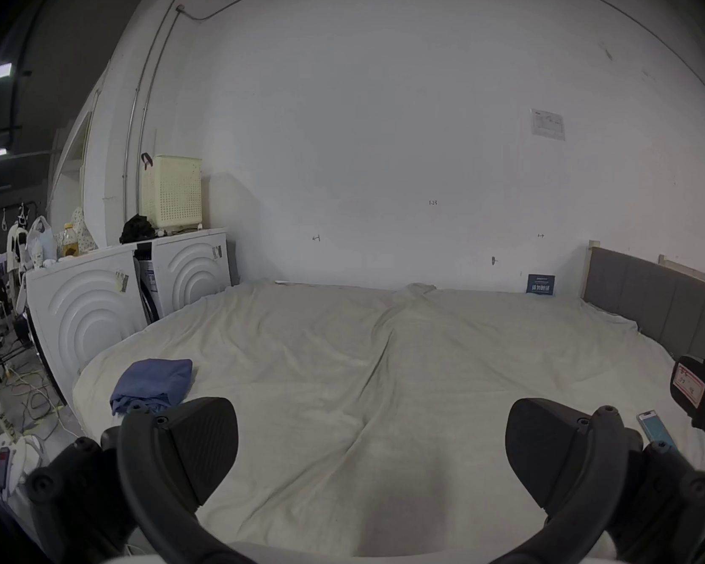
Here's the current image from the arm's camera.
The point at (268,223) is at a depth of 143.5 cm.
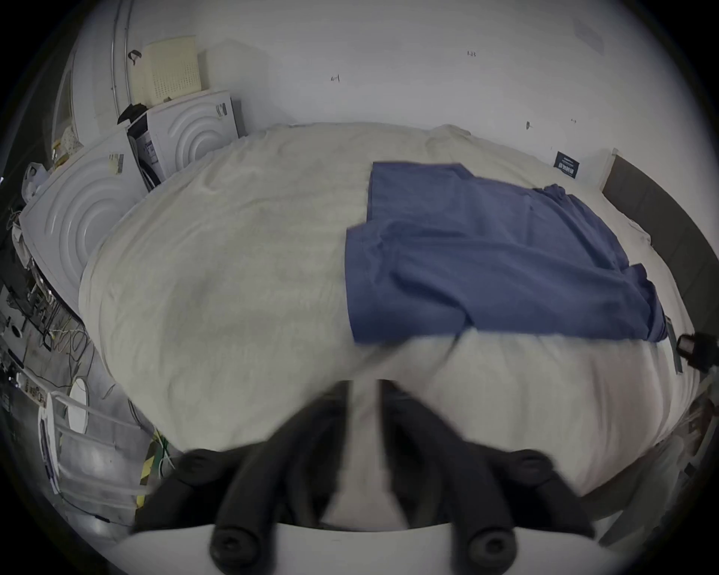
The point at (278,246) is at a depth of 22.2 cm.
